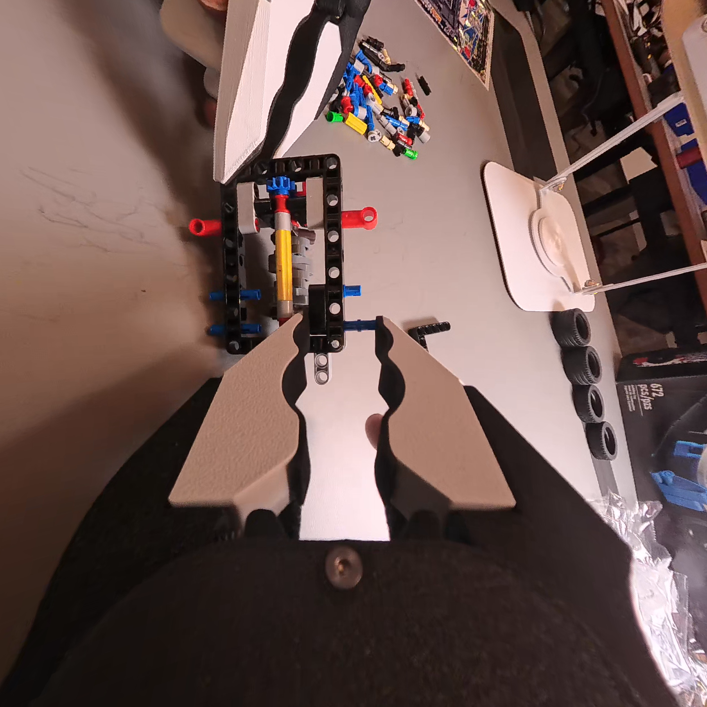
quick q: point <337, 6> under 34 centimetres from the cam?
Yes
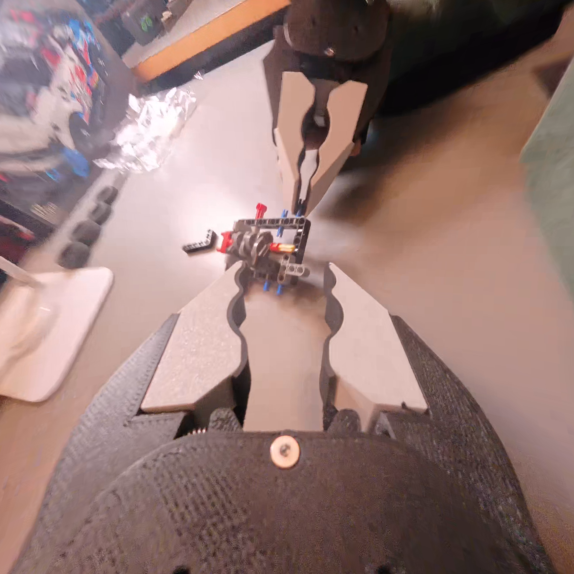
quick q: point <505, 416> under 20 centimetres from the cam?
Yes
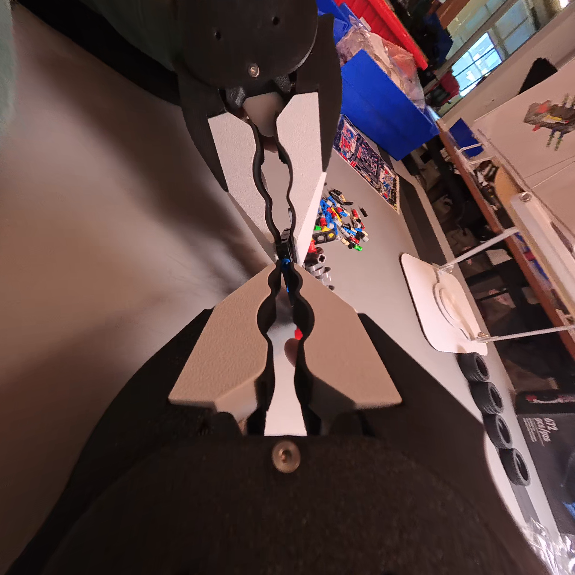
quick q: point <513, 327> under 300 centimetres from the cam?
Yes
